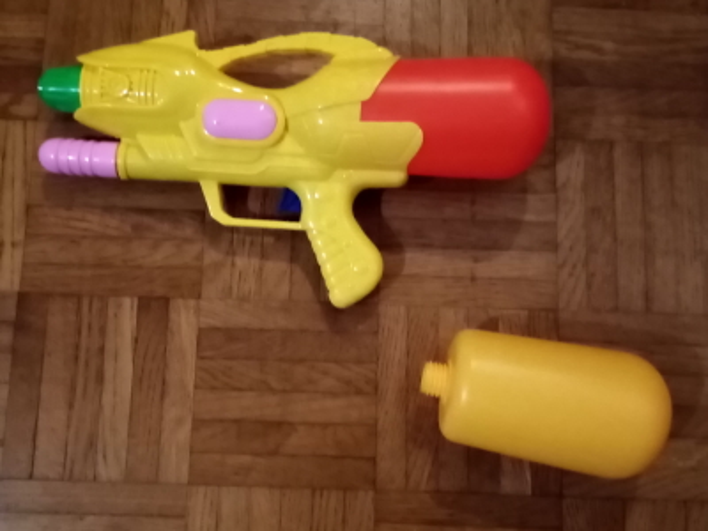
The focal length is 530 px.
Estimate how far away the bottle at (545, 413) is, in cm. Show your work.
Edges: (422, 373), (670, 427)
Physical size ≈ 18.2 cm
Size in the image = √((670 - 422)² + (427 - 373)²) = 254 px
Distance from the camera = focal length × physical size / size in the image = 530 × 18.2 / 254 = 38.0 cm
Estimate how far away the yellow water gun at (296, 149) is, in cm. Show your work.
Edges: (37, 83), (537, 155)
Physical size ≈ 37.3 cm
Size in the image = √((537 - 37)² + (155 - 83)²) = 505 px
Distance from the camera = focal length × physical size / size in the image = 530 × 37.3 / 505 = 39.1 cm
